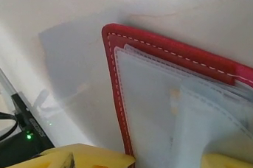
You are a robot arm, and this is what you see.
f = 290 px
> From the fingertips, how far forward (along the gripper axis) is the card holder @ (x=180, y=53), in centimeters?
The card holder @ (x=180, y=53): 1.5 cm.
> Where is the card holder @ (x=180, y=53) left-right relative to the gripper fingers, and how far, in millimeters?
It's 13 mm to the right.
